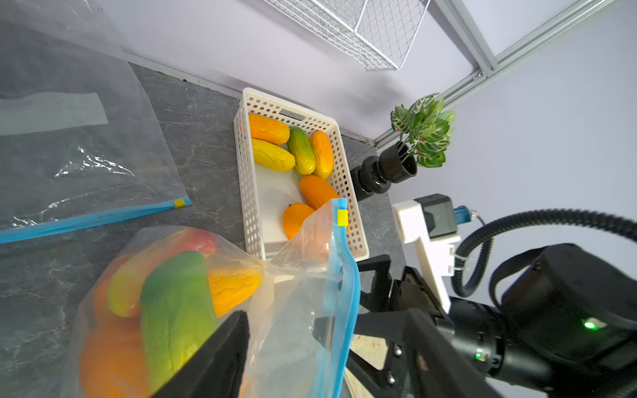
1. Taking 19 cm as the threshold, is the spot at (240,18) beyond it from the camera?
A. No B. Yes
B
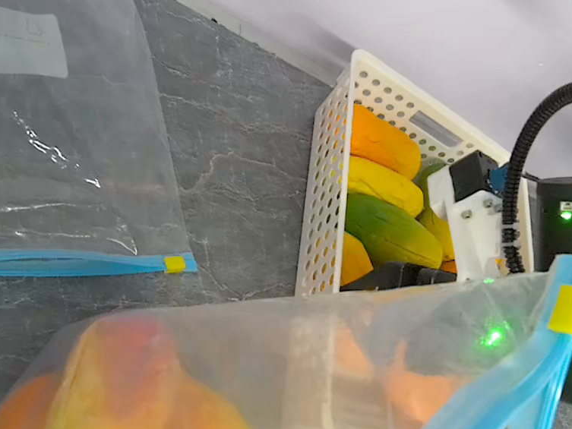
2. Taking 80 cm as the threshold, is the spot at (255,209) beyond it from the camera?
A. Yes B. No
B
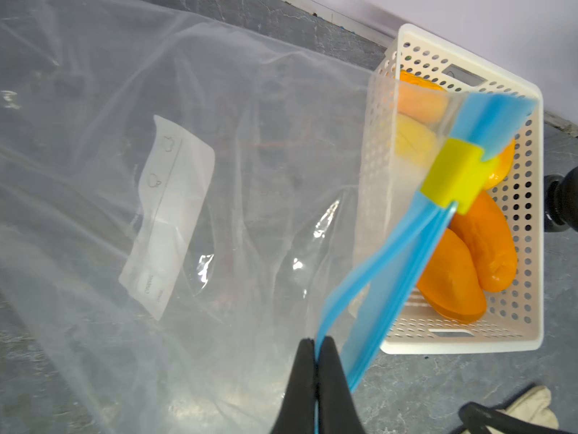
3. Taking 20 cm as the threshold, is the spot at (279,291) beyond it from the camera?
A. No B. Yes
B
